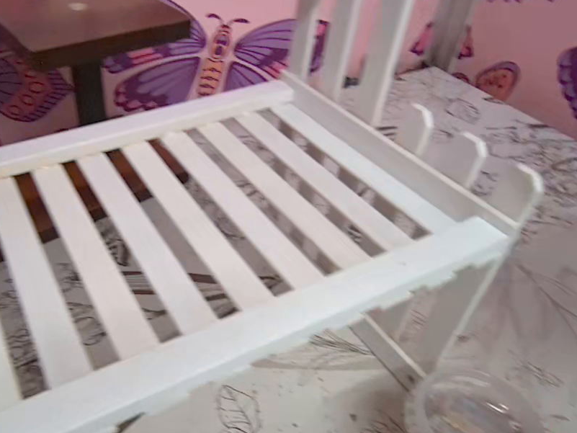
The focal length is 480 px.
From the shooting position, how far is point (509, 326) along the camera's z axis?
43.5cm

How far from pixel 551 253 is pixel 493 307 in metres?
0.105

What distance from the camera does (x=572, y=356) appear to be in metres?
0.420

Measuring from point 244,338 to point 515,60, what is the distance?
2.355 feet

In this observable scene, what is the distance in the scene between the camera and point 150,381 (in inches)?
7.02

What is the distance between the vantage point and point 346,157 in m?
0.345

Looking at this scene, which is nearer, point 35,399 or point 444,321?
point 35,399

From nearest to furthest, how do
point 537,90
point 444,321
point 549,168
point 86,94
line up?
point 444,321 < point 86,94 < point 549,168 < point 537,90

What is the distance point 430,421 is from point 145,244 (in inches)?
7.24

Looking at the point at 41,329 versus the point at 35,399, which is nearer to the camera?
the point at 35,399

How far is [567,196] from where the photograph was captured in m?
0.599

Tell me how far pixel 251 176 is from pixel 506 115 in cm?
52.1

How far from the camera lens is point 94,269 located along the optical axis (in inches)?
9.25

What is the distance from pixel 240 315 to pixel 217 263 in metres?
0.045

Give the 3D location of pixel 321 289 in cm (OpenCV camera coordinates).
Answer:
(1.3, 3.3, 23.3)

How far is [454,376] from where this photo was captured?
0.998 ft

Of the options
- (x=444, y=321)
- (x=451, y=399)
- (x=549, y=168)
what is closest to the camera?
(x=451, y=399)

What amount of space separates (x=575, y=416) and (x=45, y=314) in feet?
1.206

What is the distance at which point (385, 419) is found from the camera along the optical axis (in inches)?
13.62

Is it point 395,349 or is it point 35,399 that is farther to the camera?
point 395,349

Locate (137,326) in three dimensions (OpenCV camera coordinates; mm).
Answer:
(-70, 47, 211)

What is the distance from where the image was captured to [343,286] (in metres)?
0.237

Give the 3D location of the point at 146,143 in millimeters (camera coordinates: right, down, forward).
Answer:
(-100, -47, 333)
